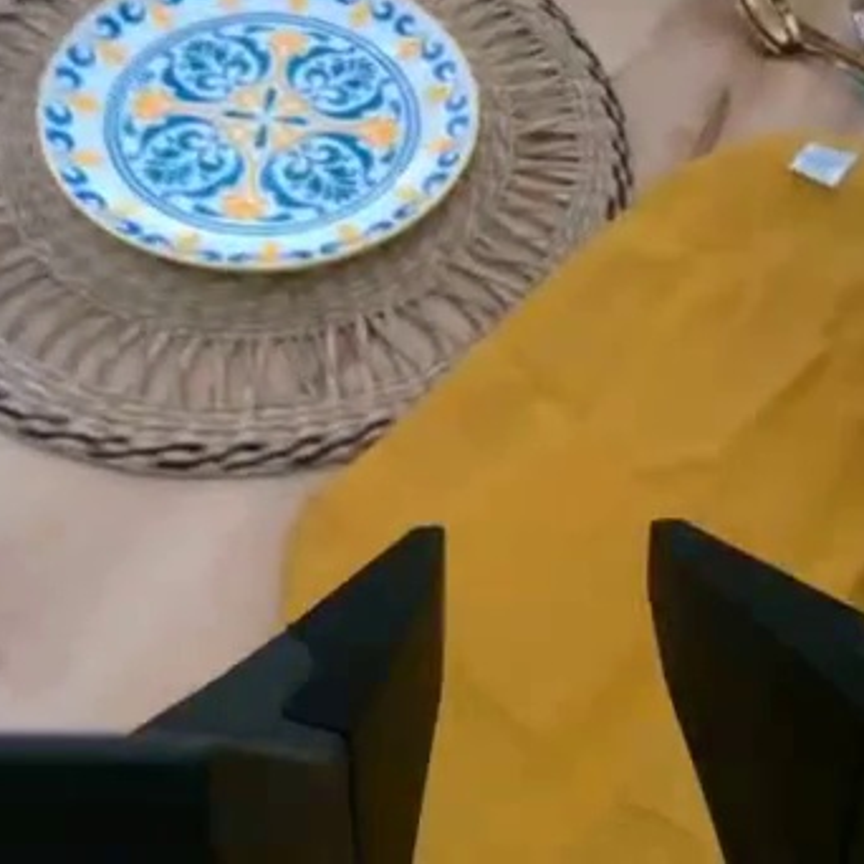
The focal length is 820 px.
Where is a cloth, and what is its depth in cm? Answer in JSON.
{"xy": [819, 372], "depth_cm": 37.8}
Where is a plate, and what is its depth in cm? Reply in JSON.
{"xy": [258, 102], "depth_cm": 40.7}
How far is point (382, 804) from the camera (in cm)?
6.6
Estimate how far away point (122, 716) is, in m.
0.29
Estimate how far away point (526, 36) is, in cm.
46.4
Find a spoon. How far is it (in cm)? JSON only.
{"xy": [786, 39], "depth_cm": 47.8}
